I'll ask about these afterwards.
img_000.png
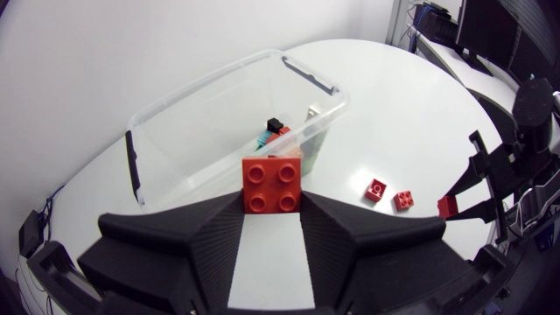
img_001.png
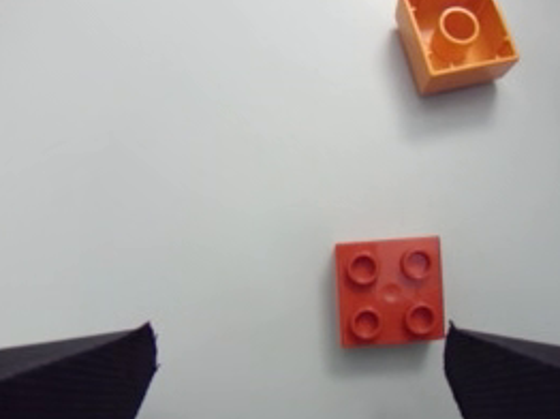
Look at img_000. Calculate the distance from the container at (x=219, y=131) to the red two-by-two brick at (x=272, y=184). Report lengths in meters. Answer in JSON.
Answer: {"answer_m": 0.279}
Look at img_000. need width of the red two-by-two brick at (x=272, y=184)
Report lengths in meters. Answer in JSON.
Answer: {"answer_m": 0.031}
